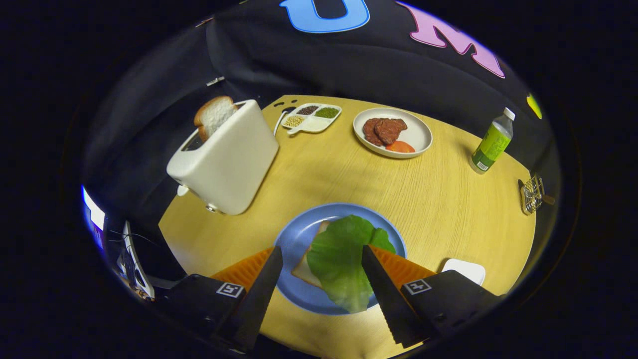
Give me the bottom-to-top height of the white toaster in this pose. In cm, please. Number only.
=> 15.6
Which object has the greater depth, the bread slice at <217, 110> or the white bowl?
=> white bowl
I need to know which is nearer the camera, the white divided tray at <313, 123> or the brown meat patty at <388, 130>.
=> brown meat patty
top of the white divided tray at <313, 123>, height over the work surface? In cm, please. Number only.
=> 1.8
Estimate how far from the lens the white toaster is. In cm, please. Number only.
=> 22.4
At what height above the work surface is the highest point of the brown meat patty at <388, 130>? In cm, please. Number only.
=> 3.4
